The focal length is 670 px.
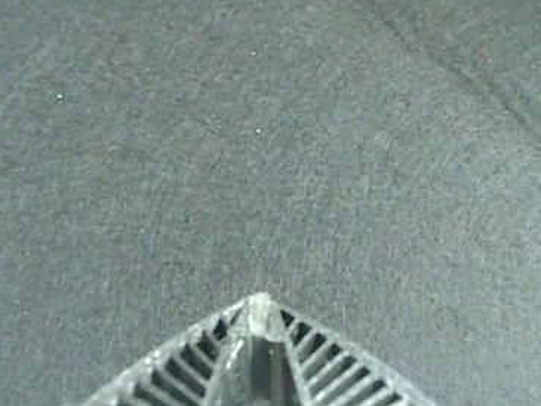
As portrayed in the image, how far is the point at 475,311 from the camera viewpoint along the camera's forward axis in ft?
0.66

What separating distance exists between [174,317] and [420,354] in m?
0.08

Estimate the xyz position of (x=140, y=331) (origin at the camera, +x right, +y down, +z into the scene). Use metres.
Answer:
(-0.040, 0.039, 0.208)

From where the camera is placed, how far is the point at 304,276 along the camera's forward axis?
0.21 meters

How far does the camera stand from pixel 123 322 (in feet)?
0.69

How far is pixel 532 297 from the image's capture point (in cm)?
20.3

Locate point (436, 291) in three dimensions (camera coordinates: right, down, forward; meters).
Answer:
(0.052, 0.028, 0.206)

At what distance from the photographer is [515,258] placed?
0.689 feet

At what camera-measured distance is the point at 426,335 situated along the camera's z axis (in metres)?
0.20

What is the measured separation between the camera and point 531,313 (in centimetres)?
20.0

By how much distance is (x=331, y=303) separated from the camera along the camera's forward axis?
0.21m

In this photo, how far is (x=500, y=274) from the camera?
0.680ft

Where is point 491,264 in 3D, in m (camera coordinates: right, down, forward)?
(0.070, 0.020, 0.209)
